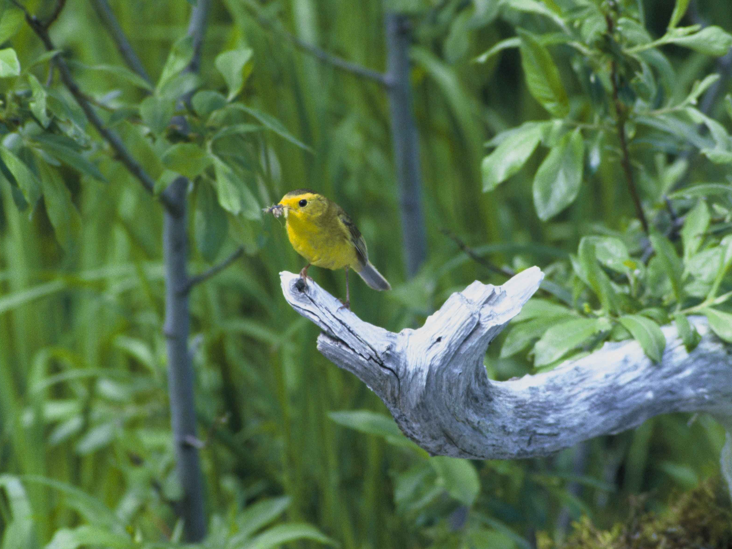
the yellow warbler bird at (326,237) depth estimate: 91.1 centimetres
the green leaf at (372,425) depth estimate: 103.2 centimetres
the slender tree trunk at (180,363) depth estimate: 109.4 centimetres
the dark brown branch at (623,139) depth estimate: 93.6 centimetres
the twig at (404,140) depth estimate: 127.7 centimetres
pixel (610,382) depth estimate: 88.9 centimetres
